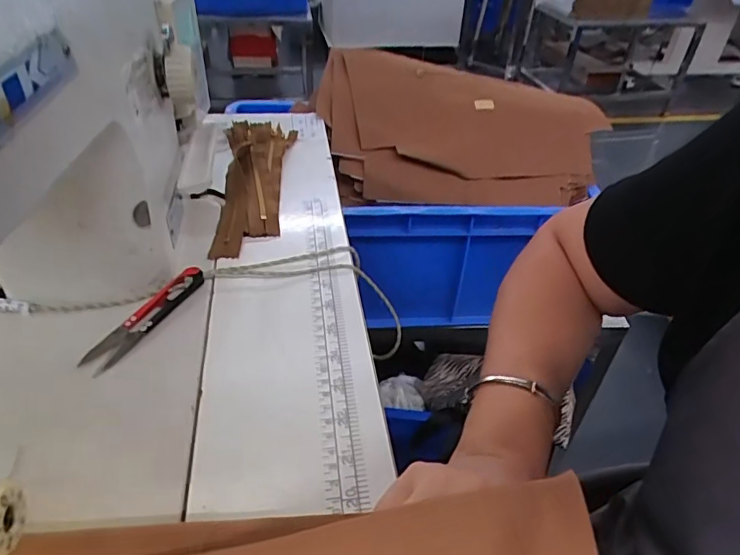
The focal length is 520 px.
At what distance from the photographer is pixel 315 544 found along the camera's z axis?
0.751 feet

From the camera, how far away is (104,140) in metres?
0.304

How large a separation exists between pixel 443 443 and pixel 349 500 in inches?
21.79

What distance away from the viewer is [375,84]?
68.2 centimetres

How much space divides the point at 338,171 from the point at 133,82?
14.16 inches

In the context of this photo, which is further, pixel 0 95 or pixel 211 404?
pixel 211 404

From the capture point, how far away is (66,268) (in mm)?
346

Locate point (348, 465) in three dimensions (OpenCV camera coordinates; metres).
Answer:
(-0.012, 0.105, 0.291)

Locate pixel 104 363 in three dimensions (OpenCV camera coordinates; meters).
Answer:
(-0.171, 0.055, 0.333)

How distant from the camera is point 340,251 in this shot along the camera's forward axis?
442 mm

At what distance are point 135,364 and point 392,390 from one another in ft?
2.019

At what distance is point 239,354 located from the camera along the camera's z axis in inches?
13.83

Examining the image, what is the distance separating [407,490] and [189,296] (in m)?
0.219

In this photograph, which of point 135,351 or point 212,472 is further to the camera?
point 135,351

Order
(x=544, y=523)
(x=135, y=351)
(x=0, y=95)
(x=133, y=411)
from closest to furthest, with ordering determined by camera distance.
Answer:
(x=0, y=95)
(x=544, y=523)
(x=133, y=411)
(x=135, y=351)

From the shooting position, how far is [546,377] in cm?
35.0

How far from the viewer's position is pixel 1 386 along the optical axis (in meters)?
0.318

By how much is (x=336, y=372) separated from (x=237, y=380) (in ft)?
0.210

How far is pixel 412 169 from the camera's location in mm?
672

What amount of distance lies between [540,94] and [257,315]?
1.849ft

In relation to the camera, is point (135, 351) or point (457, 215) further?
point (457, 215)

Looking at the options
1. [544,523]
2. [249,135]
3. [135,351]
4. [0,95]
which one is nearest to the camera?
[0,95]

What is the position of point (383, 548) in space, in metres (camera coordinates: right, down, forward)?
(0.006, 0.113, 0.216)
